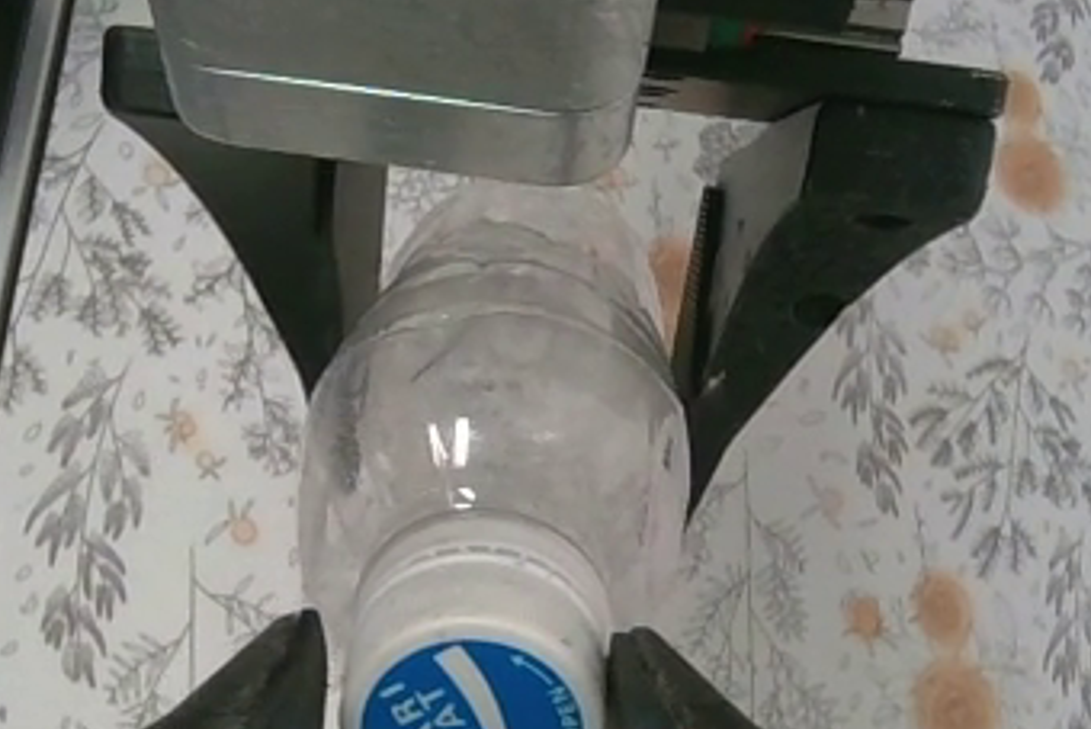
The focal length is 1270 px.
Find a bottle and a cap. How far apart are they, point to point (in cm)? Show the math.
Bottle: at (492, 496), depth ≈ 16.4 cm
Cap: at (473, 704), depth ≈ 13.8 cm
Offset in the image plane ≈ 2.3 cm
Depth offset = 16.4 - 13.8 = 2.6 cm
Total distance = √(offset in the image plane² + depth offset²) = √(2.3² + 2.6²) = 3.5 cm
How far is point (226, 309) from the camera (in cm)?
45.5
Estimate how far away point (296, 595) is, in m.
0.437
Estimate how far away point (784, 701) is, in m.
0.484
